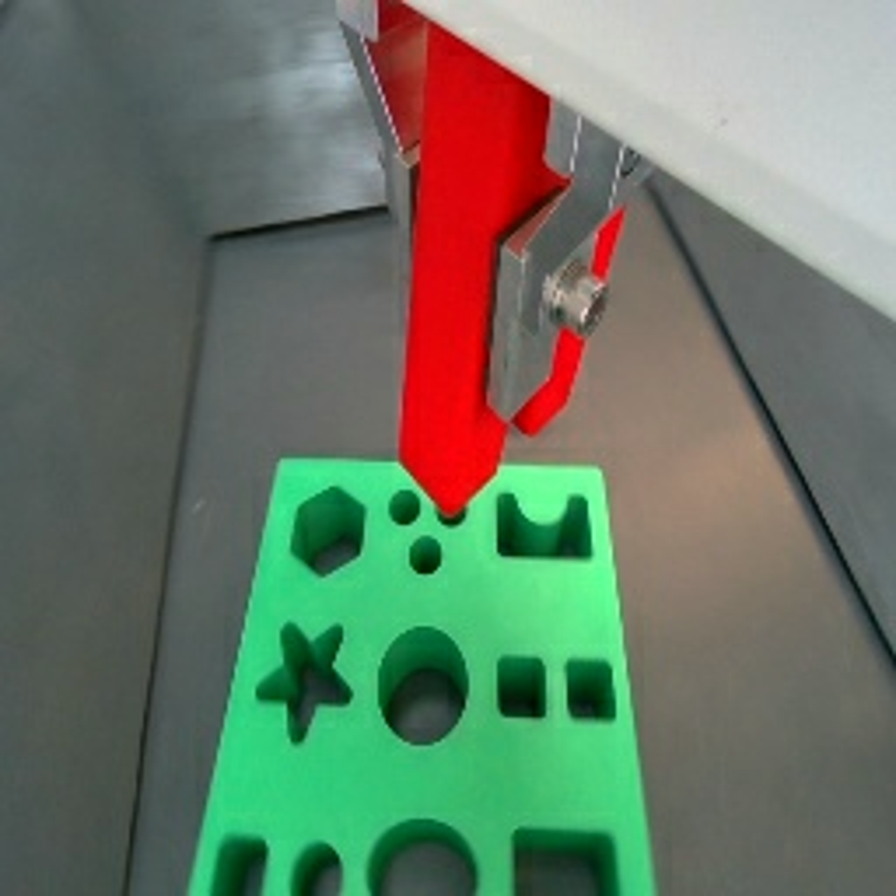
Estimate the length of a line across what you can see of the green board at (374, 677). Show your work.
True span ≈ 22.7 cm
Endpoints: (236, 677), (628, 677)
Apparent span = 628 − 236 = 392 px
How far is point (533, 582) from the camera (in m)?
0.343
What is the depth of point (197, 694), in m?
0.365
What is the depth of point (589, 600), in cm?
33.6
